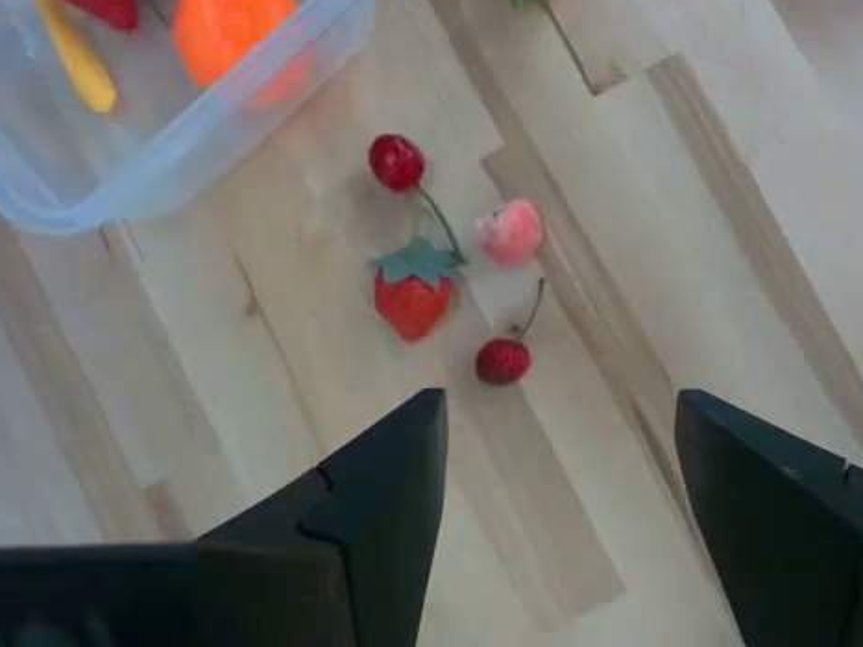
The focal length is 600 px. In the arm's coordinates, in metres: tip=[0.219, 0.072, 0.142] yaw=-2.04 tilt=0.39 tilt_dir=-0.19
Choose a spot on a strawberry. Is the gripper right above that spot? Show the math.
Strawberry: pixel (414, 270)
Spot straight below the gripper: (584, 362)
Error right in the picture ≈ -0.067 m
Error up in the picture ≈ 0.038 m
Picture right, in the arm's axes = (cos(yaw), sin(yaw)) = (cos(-2.04), sin(-2.04)) = (-0.452, -0.892)
Picture up, in the arm's axes = (-sin(yaw), cos(yaw)) = (0.892, -0.452)
Move = error right × picture right + error up × picture up = -0.067 × (-0.452, -0.892) + 0.038 × (0.892, -0.452) = (0.064, 0.043) m
Target = tip + move = (0.219, 0.072) + (0.064, 0.043) = (0.283, 0.115) m
Distance to move = √(0.064² + 0.043²) = 0.077 m
Lined up (within 0.02 m)? 0.077 ≥ 0.02, so no
